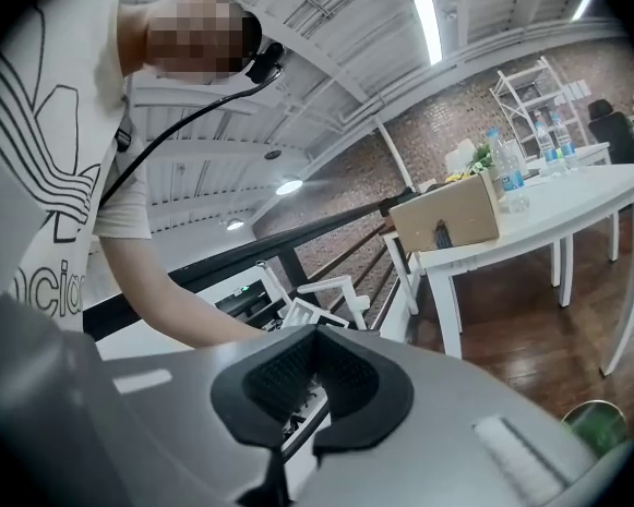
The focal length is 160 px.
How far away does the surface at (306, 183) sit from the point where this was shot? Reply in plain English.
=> The surface at (306, 183) is at a depth of 3.649 m.
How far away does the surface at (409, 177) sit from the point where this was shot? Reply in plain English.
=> The surface at (409, 177) is at a depth of 2.318 m.
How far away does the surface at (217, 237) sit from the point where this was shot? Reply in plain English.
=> The surface at (217, 237) is at a depth of 4.346 m.
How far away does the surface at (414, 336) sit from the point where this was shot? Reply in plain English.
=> The surface at (414, 336) is at a depth of 0.980 m.
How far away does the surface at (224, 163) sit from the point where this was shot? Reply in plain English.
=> The surface at (224, 163) is at a depth of 2.458 m.
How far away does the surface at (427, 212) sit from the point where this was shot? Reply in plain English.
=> The surface at (427, 212) is at a depth of 0.327 m.
